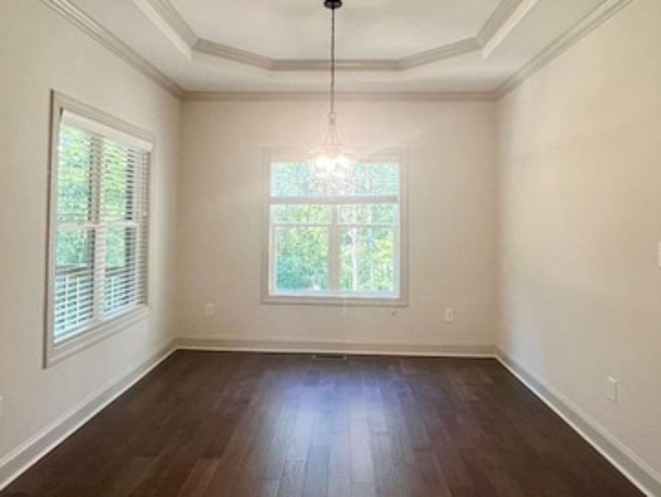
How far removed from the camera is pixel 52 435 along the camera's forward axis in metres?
3.05

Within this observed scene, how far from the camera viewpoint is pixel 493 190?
512cm

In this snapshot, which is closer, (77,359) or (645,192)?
(645,192)

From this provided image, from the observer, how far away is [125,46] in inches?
142

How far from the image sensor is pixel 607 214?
2.98 m

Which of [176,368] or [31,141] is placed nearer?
[31,141]

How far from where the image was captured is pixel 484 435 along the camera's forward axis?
3.34m

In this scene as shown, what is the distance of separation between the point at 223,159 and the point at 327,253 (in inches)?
58.4

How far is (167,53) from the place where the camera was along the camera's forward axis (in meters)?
3.84

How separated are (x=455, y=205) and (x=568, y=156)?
67.8 inches

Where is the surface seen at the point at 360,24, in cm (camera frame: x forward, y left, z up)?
(358, -22, 168)

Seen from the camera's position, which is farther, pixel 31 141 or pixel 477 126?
pixel 477 126

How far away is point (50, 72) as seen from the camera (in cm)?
280

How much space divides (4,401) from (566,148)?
149 inches

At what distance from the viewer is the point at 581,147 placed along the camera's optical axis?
3.28 metres

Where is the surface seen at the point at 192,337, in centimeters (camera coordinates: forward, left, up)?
(529, 145, -90)

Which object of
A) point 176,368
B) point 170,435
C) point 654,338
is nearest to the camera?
point 654,338

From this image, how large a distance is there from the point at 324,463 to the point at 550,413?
180cm

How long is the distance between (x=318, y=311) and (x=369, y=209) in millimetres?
1199

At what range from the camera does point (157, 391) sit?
13.2ft

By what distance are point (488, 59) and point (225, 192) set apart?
2.87 m

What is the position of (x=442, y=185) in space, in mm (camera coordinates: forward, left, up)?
(5135, -1161, 678)

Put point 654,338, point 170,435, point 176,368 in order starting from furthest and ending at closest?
point 176,368
point 170,435
point 654,338
